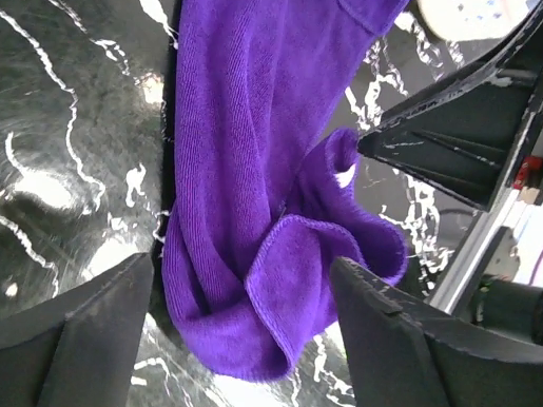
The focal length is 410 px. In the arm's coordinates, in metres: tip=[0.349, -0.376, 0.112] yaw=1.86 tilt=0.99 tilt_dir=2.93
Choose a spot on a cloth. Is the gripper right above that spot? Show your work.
Cloth: pixel (278, 32)
Going straight down, the gripper lands at: (134, 242)
Error right in the picture: about 0.084 m
Error up in the picture: about 0.131 m
Picture right, in the arm's axes = (cos(yaw), sin(yaw)) = (cos(1.86), sin(1.86)) = (-0.285, 0.958)
Picture up, in the arm's axes = (-sin(yaw), cos(yaw)) = (-0.958, -0.285)
Move = error right * picture right + error up * picture up = 0.084 * (-0.285, 0.958) + 0.131 * (-0.958, -0.285) = (-0.149, 0.043) m
New position = tip + move = (0.349, -0.376) + (-0.149, 0.043) = (0.200, -0.333) m
Distance to move = sqrt((-0.149)^2 + 0.043^2) = 0.155 m
Lined up (within 0.02 m)? 0.155 >= 0.02, so no
